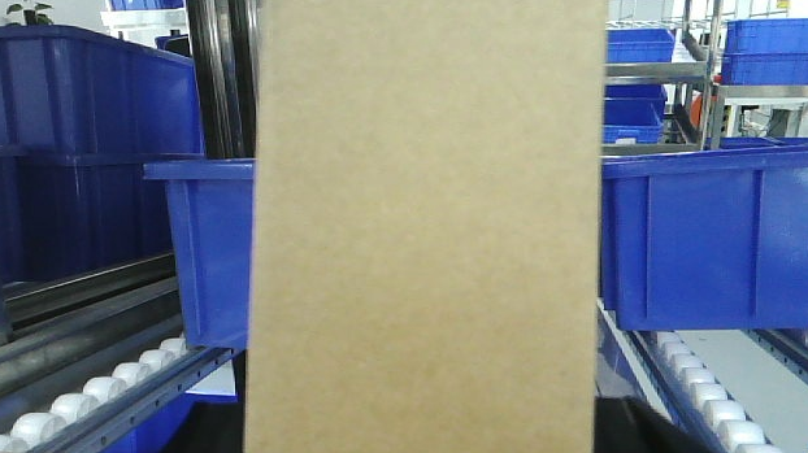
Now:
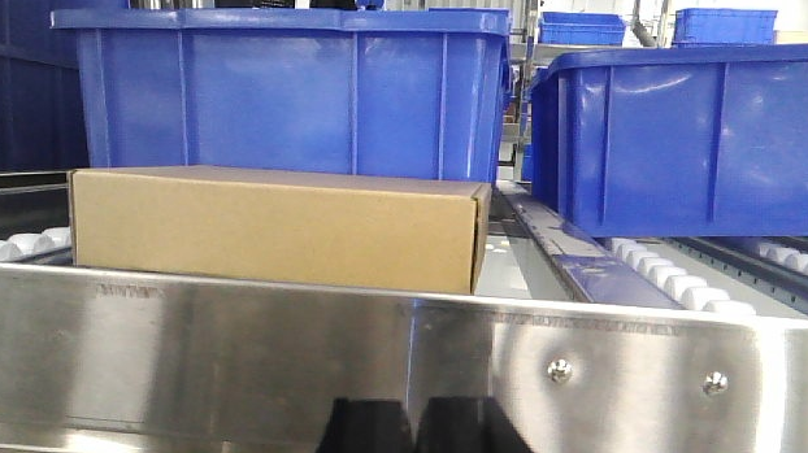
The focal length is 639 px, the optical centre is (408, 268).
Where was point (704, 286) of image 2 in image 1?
[740, 417]
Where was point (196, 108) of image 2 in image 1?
hidden
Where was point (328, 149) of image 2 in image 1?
hidden
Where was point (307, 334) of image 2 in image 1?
out of view
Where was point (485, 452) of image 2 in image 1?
on the gripper
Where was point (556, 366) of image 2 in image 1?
out of view
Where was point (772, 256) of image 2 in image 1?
out of view
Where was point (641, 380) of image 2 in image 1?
out of view
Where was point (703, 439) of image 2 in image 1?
out of view
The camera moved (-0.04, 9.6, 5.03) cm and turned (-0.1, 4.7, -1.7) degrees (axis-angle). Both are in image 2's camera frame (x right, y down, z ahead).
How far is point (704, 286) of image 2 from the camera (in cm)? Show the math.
In image 1: (740, 417)
Lens distortion: small
Corrected for the turn = (740, 417) rotated by (0.1, -4.7, 1.7) degrees = (672, 419)
Shift in y = 419 − 286 = 133 px
Pixels from centre = 419 − 268 = 151 px
Depth = (focal length × move down − pixels from centre × move ahead) / shift = (639 × 9.6 − 151 × 5.03) / 133 = (6134.4 − 759.53) / 133 = 5374.87 / 133 = 40.4 cm
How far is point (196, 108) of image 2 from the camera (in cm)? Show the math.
In image 1: hidden, so can't triangulate
Estimated depth ≈ 50.8 cm
